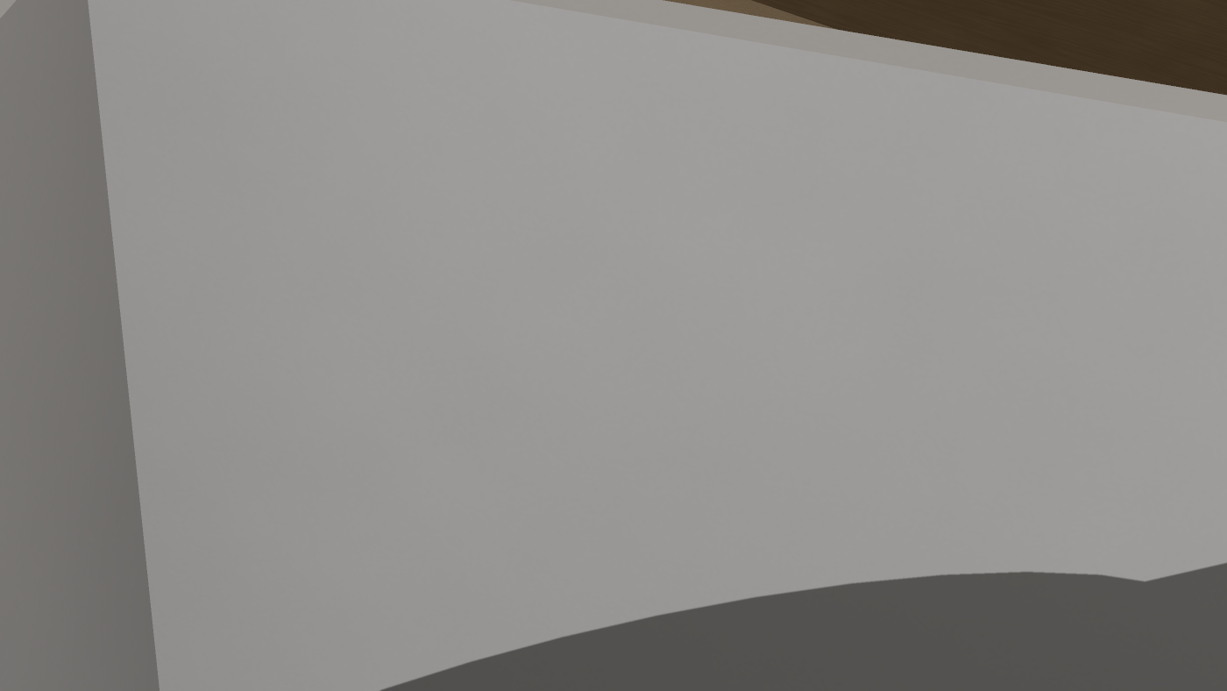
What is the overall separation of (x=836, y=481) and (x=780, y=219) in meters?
0.04

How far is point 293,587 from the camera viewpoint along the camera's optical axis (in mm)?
431

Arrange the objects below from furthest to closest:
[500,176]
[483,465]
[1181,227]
[483,465]
[500,176]
[1181,227]

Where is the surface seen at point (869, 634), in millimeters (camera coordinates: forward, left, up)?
(404, -35, -39)

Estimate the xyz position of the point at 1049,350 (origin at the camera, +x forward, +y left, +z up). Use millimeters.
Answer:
(368, -54, -1)

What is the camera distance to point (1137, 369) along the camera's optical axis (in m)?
0.37

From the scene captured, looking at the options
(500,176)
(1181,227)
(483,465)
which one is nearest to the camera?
(1181,227)

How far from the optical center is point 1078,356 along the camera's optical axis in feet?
1.20

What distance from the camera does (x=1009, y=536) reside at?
1.270ft

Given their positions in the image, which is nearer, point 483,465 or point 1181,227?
point 1181,227

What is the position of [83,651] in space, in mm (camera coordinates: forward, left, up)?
(419, 74, -43)

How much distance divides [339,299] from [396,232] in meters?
0.01

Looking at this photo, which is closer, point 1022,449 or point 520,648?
point 1022,449

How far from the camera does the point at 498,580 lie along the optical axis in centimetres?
41.8

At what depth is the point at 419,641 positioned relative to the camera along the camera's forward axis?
1.410ft

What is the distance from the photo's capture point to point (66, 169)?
38.2 cm

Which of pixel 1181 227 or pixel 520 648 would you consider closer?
pixel 1181 227

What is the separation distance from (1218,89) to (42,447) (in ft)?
7.14

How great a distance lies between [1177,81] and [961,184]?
2180mm

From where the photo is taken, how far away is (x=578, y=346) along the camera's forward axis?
1.276ft

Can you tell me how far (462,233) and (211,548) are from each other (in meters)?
0.07

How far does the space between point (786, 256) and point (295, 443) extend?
82 mm

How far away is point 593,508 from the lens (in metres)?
0.41
